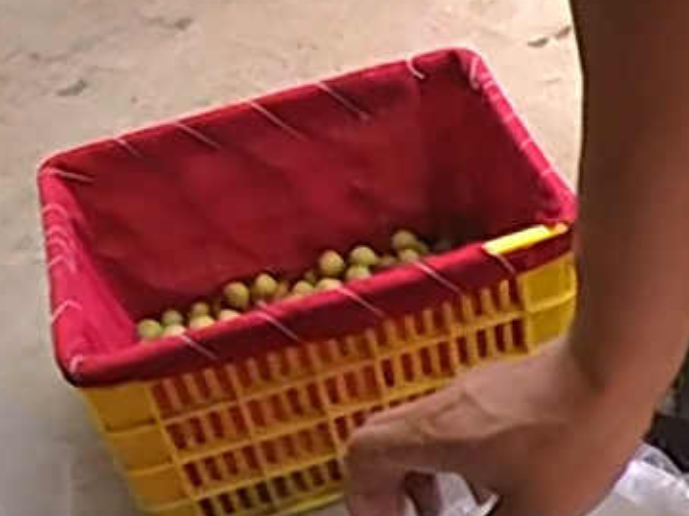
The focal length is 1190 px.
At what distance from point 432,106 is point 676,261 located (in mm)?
904

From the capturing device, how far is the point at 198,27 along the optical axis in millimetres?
2107

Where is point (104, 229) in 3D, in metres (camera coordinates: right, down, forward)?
(-0.258, -0.030, 1.300)

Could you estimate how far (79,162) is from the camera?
1238 mm

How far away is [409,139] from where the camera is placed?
1.367 metres

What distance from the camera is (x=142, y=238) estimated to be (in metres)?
1.338

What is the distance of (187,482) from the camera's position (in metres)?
1.130

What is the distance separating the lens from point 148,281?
1.366m

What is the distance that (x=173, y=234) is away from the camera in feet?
4.439

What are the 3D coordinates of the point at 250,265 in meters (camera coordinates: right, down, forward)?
(-0.110, 0.010, 1.409)

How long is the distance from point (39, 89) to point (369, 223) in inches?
30.95

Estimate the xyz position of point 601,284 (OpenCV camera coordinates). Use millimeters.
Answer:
(102, 11, 465)

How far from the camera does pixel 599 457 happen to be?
47.0 cm

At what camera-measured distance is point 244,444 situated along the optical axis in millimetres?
1116
